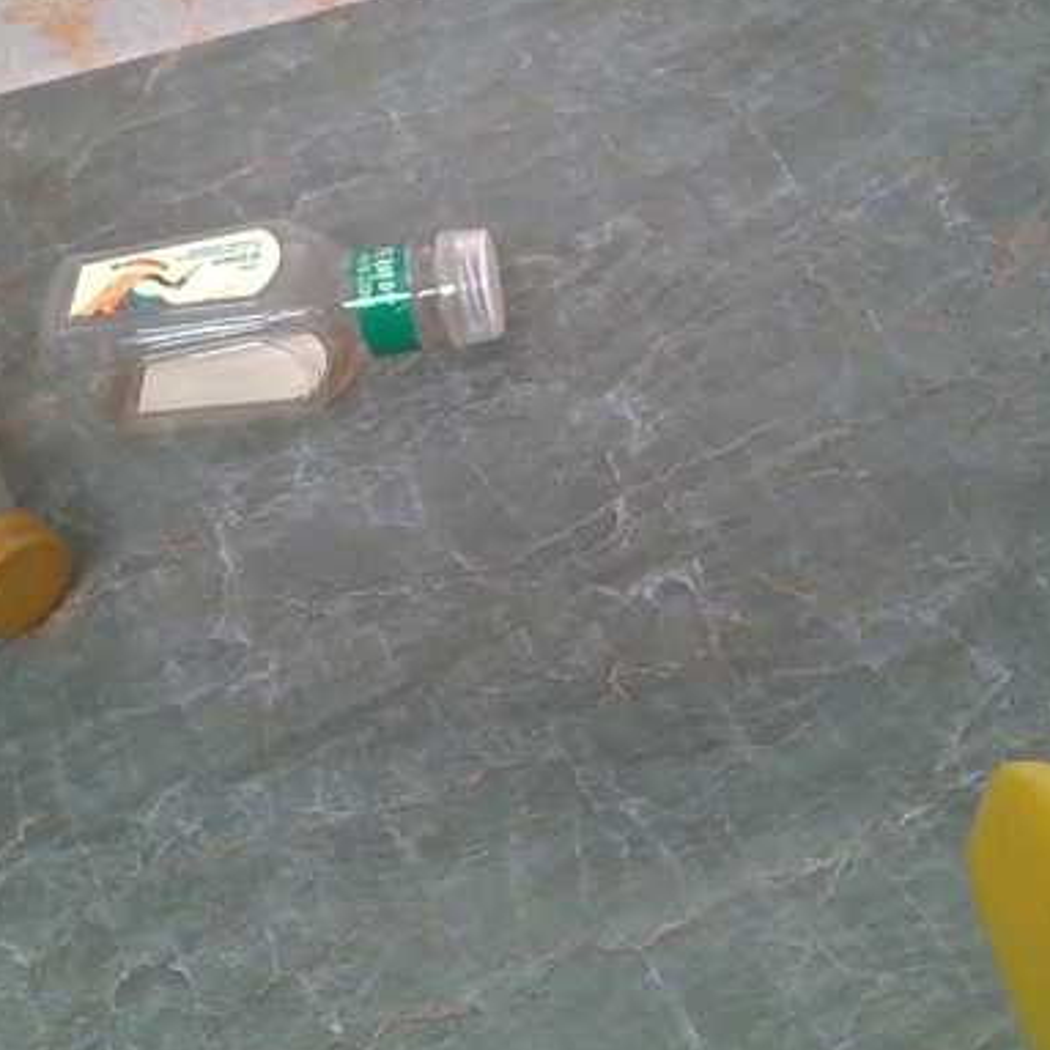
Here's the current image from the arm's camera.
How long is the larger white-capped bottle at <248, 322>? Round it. ~15 centimeters
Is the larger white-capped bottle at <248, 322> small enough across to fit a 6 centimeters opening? no
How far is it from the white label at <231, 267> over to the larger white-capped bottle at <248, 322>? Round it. ~2 centimeters
